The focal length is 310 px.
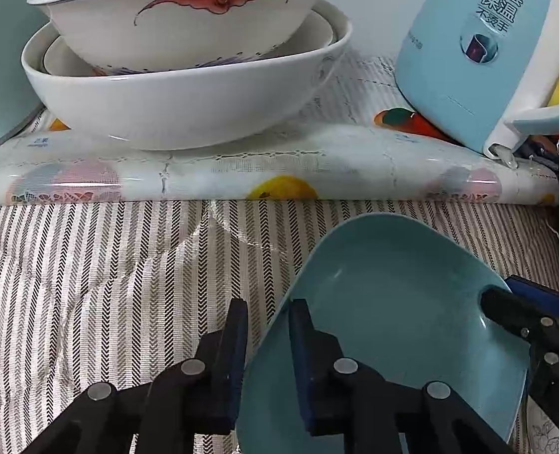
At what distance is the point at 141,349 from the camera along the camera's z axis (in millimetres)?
123

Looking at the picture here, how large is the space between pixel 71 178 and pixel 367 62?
277mm

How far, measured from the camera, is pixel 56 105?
0.339 ft

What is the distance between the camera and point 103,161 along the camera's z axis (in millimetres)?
141

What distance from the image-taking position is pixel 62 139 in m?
0.153

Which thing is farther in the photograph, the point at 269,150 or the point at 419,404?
the point at 269,150

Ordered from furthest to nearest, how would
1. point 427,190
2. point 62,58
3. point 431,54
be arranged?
1. point 431,54
2. point 427,190
3. point 62,58

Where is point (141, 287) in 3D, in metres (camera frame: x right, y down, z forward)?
(-0.067, 0.029, 0.136)

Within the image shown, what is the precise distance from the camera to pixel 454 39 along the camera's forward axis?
0.166 metres

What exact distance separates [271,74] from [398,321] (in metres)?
0.127

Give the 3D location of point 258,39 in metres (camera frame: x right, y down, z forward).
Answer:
(-0.009, -0.084, 0.118)

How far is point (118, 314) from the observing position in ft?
0.418

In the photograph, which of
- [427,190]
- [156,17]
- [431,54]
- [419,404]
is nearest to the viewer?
[419,404]

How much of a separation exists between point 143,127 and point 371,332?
13.9 centimetres

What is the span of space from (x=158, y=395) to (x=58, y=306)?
0.338ft

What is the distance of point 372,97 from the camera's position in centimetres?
23.6

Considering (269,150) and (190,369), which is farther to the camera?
(269,150)

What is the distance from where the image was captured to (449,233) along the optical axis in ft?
0.597

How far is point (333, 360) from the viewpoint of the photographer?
0.081 m

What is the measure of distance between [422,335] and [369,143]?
0.114 meters

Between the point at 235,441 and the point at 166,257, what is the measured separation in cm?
9.5

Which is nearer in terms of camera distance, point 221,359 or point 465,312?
point 221,359

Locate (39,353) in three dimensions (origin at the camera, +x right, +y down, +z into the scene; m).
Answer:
(-0.120, 0.064, 0.109)
